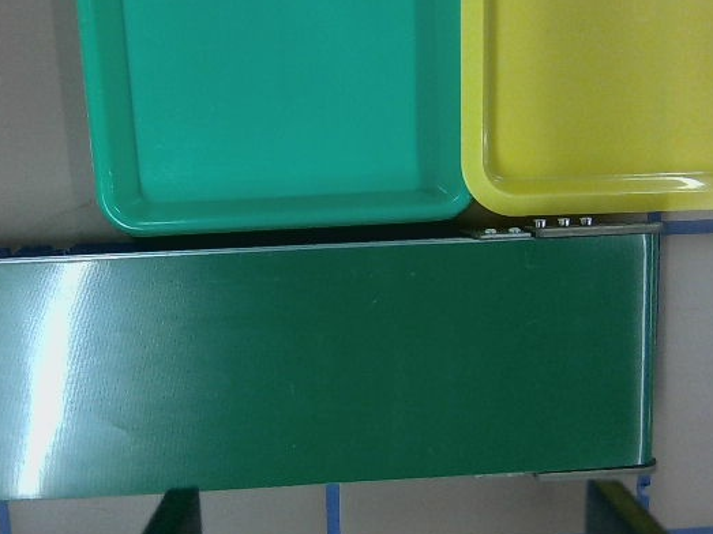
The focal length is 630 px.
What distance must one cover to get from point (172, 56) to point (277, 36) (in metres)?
0.071

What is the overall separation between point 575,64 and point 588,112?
0.110 feet

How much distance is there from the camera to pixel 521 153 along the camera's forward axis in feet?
1.453

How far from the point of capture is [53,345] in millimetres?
377

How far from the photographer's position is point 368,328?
1.259ft

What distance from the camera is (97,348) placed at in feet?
1.240

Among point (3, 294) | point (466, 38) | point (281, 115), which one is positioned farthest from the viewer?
point (281, 115)

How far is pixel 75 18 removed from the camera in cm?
41.5

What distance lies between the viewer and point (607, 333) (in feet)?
1.290

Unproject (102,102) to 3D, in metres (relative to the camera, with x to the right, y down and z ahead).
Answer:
(-0.163, -0.106, 0.404)

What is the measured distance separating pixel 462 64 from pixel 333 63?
0.086 m

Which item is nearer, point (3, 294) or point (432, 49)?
point (3, 294)

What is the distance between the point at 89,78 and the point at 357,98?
0.174 meters

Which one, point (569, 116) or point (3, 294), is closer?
point (3, 294)

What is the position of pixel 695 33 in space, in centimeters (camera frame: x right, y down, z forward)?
(23.2, -16.0, 43.8)

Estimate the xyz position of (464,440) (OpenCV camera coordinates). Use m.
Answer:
(0.067, 0.108, 0.397)

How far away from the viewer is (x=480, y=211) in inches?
17.44

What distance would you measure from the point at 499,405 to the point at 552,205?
0.443 feet

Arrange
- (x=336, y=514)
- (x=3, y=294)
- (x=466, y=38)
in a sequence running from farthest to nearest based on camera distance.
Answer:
(x=336, y=514) → (x=466, y=38) → (x=3, y=294)

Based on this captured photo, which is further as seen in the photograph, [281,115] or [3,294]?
[281,115]

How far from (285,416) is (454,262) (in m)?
0.139

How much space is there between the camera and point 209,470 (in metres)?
0.390

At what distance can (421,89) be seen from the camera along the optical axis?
43.2 cm
